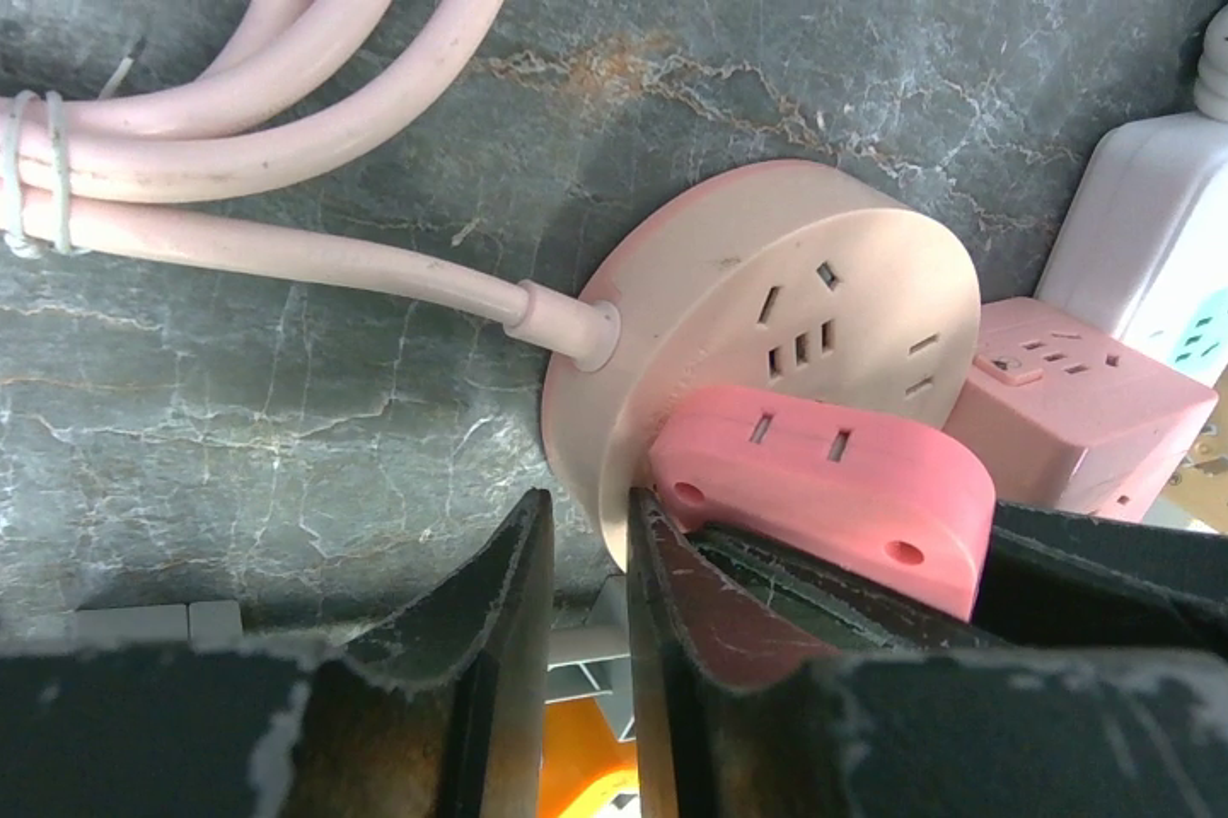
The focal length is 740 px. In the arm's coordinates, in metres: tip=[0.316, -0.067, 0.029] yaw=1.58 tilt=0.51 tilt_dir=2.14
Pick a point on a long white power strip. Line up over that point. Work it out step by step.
Long white power strip: pixel (1182, 234)
Going straight down, the gripper lands at: (585, 504)
Error right in the image: about 0.163 m
Error up in the image: about 0.030 m
Image right, in the arm's axes = (cos(yaw), sin(yaw)) = (cos(1.58), sin(1.58)) = (-0.009, 1.000)
Image up, in the arm's axes = (-sin(yaw), cos(yaw)) = (-1.000, -0.009)
Move = error right * image right + error up * image up = 0.163 * (-0.009, 1.000) + 0.030 * (-1.000, -0.009) = (-0.031, 0.163) m
Target = tip + move = (0.316, -0.067) + (-0.031, 0.163) = (0.285, 0.096) m
Length of the move = sqrt((-0.031)^2 + 0.163^2) = 0.166 m
Lined up before moving (within 0.02 m)? 0.166 >= 0.02, so no
